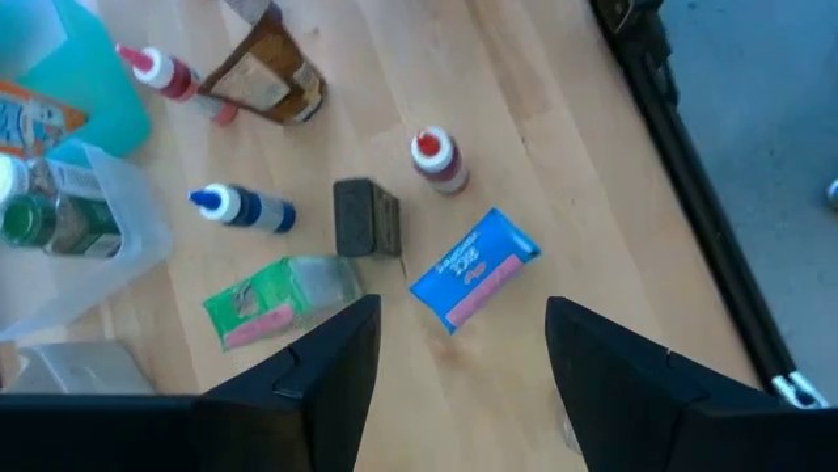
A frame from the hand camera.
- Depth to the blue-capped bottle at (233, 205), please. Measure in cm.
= 32.6
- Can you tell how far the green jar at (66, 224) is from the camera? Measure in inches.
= 14.0
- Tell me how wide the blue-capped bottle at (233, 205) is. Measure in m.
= 0.031
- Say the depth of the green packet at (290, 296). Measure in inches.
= 10.8
